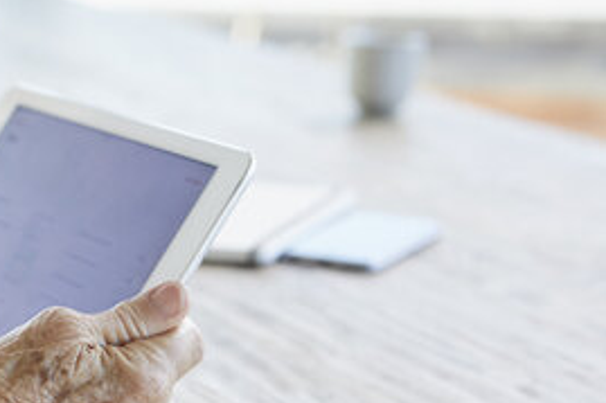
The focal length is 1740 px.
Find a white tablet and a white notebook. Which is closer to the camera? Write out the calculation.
White tablet: pixel (41, 235), depth: about 106.5 cm
White notebook: pixel (275, 221), depth: about 138.0 cm
Depths: 106.5 < 138.0
Answer: white tablet
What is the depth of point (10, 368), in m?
0.936
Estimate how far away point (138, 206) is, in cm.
101.8
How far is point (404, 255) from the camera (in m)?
1.343
